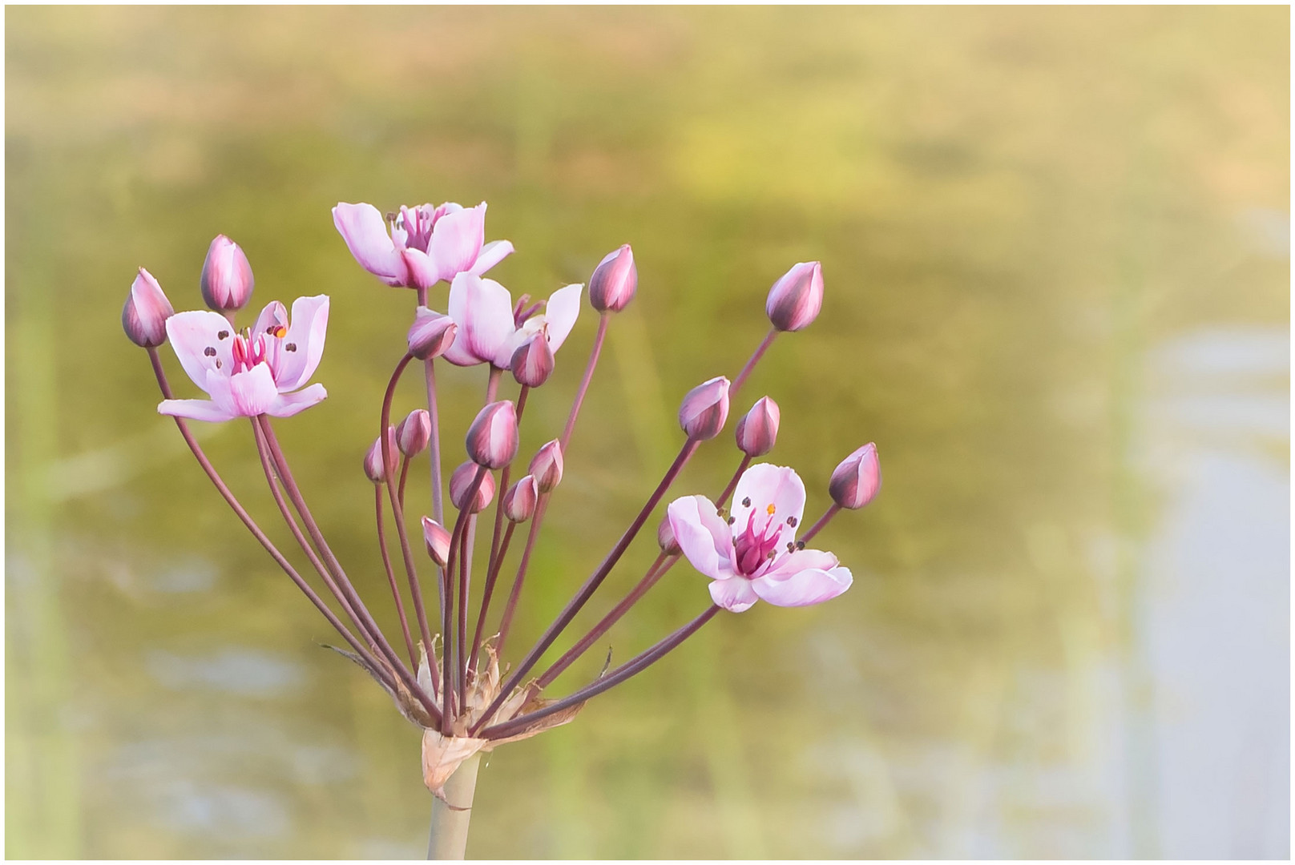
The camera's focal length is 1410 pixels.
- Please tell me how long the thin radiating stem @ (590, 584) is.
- The span of the thin radiating stem @ (590, 584) along its longest direction is 1.9in.
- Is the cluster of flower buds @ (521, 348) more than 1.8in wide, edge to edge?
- Yes
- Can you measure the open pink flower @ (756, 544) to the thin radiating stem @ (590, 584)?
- The vector from the open pink flower @ (756, 544) to the thin radiating stem @ (590, 584) has a length of 0.9in.
